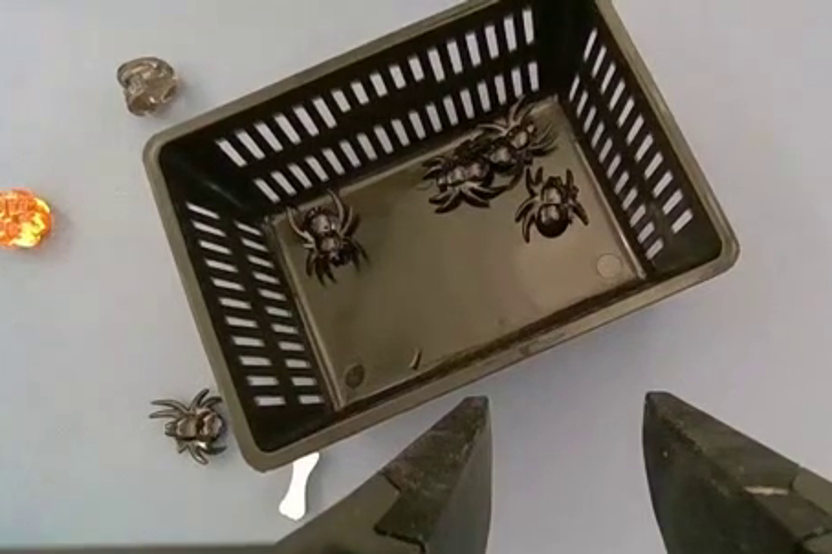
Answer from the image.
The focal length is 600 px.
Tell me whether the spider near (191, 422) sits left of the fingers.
Yes.
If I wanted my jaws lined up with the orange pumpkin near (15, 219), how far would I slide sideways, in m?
Left 0.208 meters.
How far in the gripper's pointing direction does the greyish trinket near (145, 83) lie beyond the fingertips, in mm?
About 165 millimeters.
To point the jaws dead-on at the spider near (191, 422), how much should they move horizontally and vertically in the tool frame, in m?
Left 0.130 meters, down 0.056 meters.
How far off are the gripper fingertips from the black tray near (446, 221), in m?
About 0.142 meters.
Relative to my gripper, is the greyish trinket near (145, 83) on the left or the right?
Left.
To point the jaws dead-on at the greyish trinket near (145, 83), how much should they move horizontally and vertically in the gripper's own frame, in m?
Left 0.158 meters, up 0.065 meters.
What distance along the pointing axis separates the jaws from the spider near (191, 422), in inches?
About 4.0 inches.
